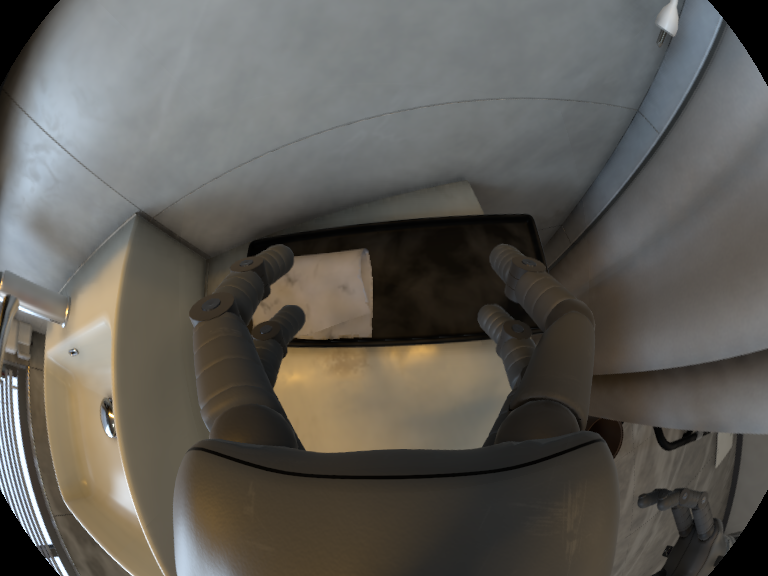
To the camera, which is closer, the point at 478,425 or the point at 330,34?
the point at 330,34

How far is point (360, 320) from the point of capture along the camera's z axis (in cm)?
23.7

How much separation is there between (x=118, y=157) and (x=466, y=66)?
0.300m

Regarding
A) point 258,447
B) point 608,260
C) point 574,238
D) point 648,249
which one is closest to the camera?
point 258,447

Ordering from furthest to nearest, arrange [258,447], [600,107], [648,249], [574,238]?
[574,238], [648,249], [600,107], [258,447]

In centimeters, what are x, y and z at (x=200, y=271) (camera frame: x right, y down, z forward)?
(-23.9, -2.1, 28.2)

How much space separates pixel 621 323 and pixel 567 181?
23.7 cm

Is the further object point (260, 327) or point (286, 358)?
point (286, 358)

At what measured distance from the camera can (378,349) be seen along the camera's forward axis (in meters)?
0.233

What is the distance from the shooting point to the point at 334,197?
0.268m

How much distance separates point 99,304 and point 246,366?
0.284 meters

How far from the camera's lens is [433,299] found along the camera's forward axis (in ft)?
0.770

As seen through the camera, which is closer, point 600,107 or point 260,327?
point 260,327

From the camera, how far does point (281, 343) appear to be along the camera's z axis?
0.123 m

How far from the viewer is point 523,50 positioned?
12.4 centimetres

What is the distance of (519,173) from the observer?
279 millimetres

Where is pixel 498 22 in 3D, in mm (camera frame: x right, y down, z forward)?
(82, -190, 104)

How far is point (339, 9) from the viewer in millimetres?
92

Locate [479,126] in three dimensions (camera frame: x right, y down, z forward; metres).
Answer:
(0.091, -0.154, 0.205)

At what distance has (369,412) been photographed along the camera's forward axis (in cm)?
21.6

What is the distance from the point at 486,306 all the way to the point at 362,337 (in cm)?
12.6

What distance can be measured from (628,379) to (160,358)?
0.672m

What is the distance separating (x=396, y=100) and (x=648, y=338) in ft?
1.309
